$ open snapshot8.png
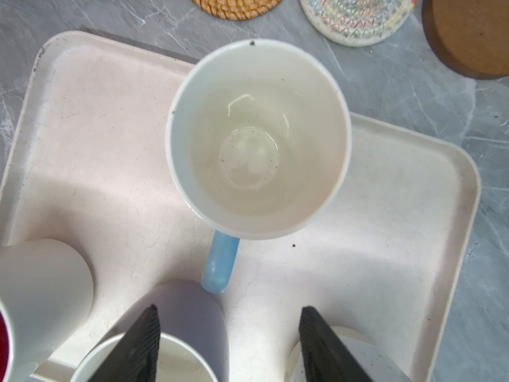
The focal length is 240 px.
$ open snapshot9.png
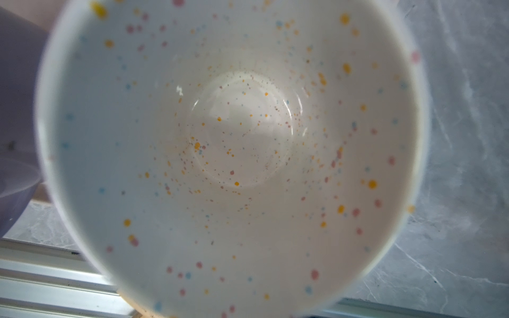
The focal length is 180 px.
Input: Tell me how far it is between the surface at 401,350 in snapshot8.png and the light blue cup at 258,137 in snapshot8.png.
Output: 209mm or so.
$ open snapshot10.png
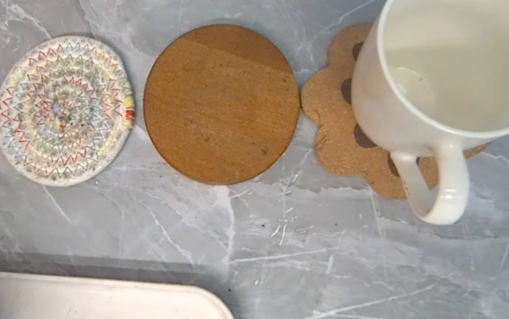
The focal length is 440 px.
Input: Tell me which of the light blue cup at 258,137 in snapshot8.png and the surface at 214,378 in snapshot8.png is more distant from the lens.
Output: That would be the light blue cup at 258,137 in snapshot8.png.
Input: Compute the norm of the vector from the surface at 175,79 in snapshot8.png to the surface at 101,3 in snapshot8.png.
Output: Just about 94mm.
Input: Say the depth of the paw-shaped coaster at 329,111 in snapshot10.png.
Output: Somewhere near 312mm.
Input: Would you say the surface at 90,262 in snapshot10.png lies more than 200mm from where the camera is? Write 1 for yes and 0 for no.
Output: 1
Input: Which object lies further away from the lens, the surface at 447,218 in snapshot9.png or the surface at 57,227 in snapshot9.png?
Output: Looks like the surface at 447,218 in snapshot9.png.
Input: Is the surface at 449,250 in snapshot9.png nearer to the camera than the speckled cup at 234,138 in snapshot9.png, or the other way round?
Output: The nearer one is the speckled cup at 234,138 in snapshot9.png.
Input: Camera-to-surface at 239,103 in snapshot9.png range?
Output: About 122mm.
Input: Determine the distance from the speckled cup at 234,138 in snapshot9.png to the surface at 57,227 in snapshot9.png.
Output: Close to 165mm.
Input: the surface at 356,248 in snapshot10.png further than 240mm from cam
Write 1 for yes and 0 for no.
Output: 1
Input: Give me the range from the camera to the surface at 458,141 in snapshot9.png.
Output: It's 157mm away.
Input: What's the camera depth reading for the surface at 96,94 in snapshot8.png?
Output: The depth is 198mm.
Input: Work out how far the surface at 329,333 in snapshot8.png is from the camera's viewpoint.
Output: It's about 81mm away.
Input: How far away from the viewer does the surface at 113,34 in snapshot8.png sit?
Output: Roughly 201mm.
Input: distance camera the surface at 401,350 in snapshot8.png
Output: 224mm.
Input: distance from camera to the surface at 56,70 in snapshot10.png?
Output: 312mm, roughly.
